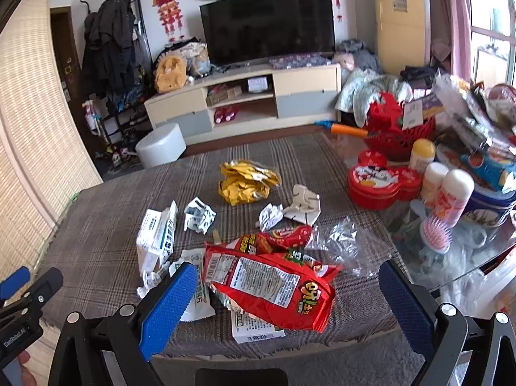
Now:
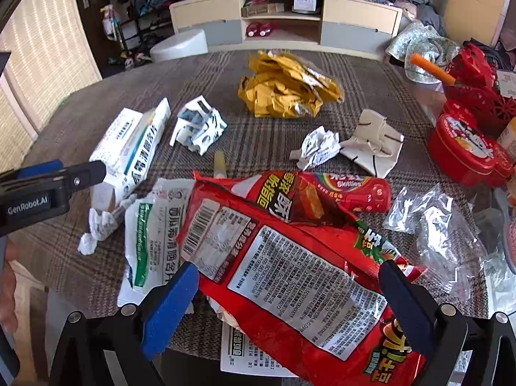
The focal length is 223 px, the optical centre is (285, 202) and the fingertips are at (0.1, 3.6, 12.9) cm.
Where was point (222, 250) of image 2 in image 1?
[225, 271]
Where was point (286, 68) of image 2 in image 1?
[242, 173]
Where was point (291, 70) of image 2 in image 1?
[245, 174]
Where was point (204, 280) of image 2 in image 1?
[218, 284]
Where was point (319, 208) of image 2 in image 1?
[269, 248]
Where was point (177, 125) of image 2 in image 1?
[186, 217]
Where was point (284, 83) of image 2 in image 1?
[244, 181]
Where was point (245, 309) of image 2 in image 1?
[238, 295]
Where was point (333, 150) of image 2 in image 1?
[278, 216]
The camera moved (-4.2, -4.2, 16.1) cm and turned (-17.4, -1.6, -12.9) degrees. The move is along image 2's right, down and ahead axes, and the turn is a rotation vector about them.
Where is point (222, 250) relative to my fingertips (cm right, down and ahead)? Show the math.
In image 1: (225, 271)
Lens distortion: small
With the camera's turn undone = (225, 271) rotated by (17.4, 1.6, 12.9) degrees = (228, 188)
Shift in y = 188 − 250 = -62 px
Pixels from centre = 188 − 202 = -14 px
Depth = (focal length × move down − pixels from centre × move ahead) ÷ shift = (223 × (-4.2) − (-14) × 16.1) ÷ (-62) = (-936.6 − (-225.4)) ÷ (-62) = -711.2 ÷ (-62) = 11.5 cm
Right of the camera ≈ -3.4 cm
Down from the camera ≈ 2.6 cm
Offset = (right, down, depth) − fingertips = (-3.4, 2.6, 11.5) − (0.1, 3.6, 12.9) = (-3.5, -1.0, -1.4) cm
Between the fingers? maybe
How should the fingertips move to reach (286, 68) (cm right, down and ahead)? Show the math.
In image 1: (242, 173)
Lens distortion: noticeable, but triangulation still works here
With the camera's turn undone = (242, 173) rotated by (17.4, 1.6, 12.9) degrees = (261, 90)
Shift in x = 261 − 286 = -25 px
Pixels from centre = 261 − 285 = -24 px
Depth = (focal length × move right − pixels from centre × move ahead) ÷ shift = (223 × (-4.2) − (-24) × 16.1) ÷ (-25) = (-936.6 − (-386.4)) ÷ (-25) = -550.2 ÷ (-25) = 22.0 cm
Right of the camera ≈ 0.0 cm
Down from the camera ≈ -15.2 cm
Offset = (right, down, depth) − fingertips = (0.0, -15.2, 22.0) − (0.1, 3.6, 12.9) = (-0.1, -18.8, 9.1) cm
Between the fingers? no
